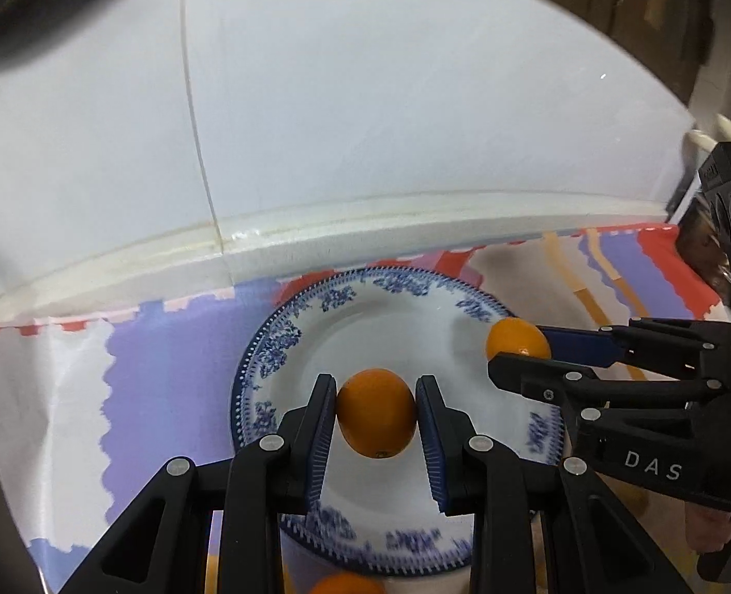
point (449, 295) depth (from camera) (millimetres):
246
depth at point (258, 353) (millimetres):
198
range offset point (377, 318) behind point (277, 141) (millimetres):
52
